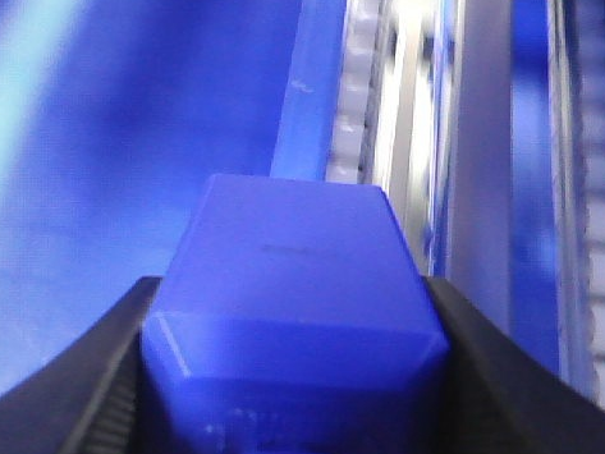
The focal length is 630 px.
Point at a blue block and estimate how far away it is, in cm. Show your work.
Pixel: (293, 336)
Edge pixels: (143, 335), (444, 335)
Size in pixels = 444 - 143 = 301 px
Real size ~ 4.2 cm
Depth = focal length * real size / size in pixels = 630 * 4.2 / 301 = 8.8 cm
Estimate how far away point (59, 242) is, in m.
0.39
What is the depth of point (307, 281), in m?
0.10
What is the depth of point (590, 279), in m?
0.40
